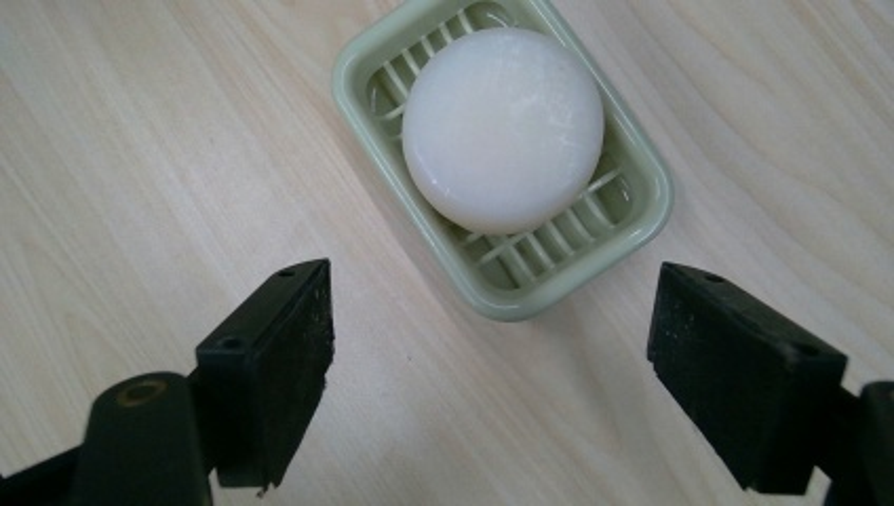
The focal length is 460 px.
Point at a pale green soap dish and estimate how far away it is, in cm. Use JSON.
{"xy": [513, 273], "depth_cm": 17.8}
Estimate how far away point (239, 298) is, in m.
0.205
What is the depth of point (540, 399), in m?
0.193
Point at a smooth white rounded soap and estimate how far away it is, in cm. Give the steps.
Location: (504, 123)
Edges: (503, 28), (503, 232)
Apparent size = 232 - 28 = 204 px
True size ~ 6.5 cm
Distance from the camera = focal length * true size / apparent size = 460 * 6.5 / 204 = 14.7 cm
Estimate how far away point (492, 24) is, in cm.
18.2
